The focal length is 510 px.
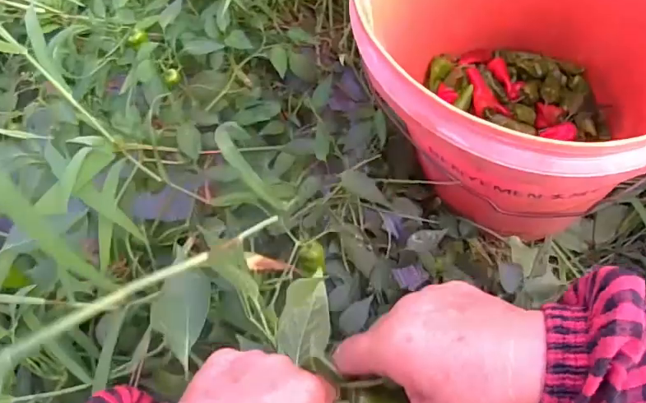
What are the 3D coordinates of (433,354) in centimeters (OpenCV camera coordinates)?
(5.2, 7.0, 22.6)

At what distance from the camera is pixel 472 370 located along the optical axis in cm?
21.7

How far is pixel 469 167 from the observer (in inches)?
16.72

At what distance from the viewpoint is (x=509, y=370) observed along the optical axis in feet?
0.698

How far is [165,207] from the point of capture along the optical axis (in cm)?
60.7

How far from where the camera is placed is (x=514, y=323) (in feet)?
0.747

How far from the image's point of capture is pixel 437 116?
1.084ft

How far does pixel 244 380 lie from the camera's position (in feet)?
0.854

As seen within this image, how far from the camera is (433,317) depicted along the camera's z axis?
24.0 centimetres

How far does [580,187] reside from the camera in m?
0.398
